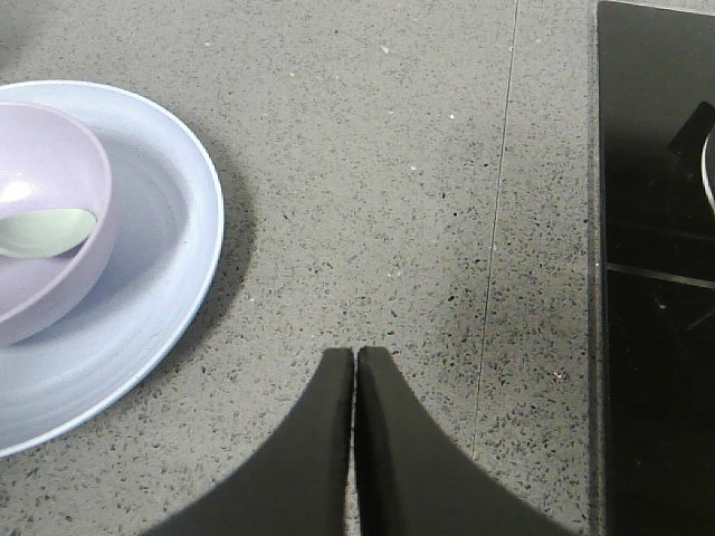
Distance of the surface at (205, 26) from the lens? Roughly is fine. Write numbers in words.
Four hundred nineteen millimetres.
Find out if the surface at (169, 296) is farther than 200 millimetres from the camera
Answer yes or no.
Yes.
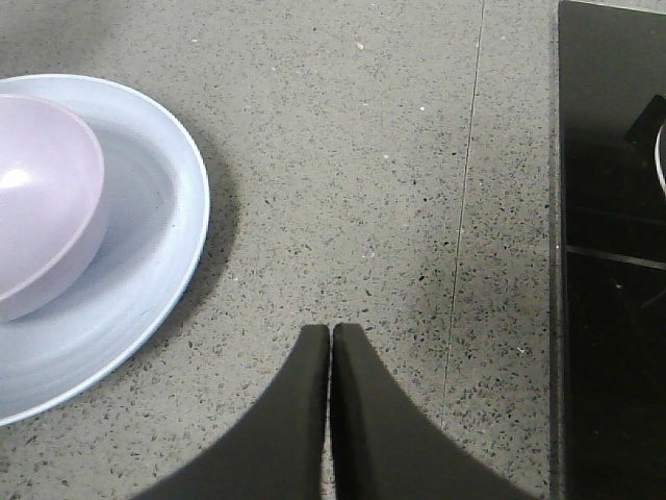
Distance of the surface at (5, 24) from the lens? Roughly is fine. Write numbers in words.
Four hundred ten millimetres.
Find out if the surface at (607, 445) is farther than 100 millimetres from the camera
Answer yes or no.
Yes.
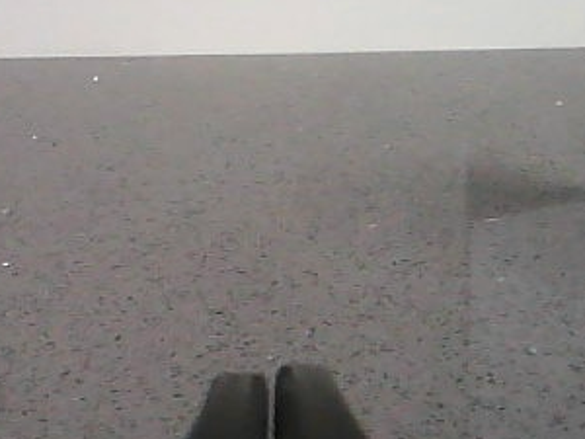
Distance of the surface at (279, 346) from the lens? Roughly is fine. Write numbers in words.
Three hundred sixteen millimetres.
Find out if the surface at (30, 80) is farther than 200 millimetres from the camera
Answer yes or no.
Yes.
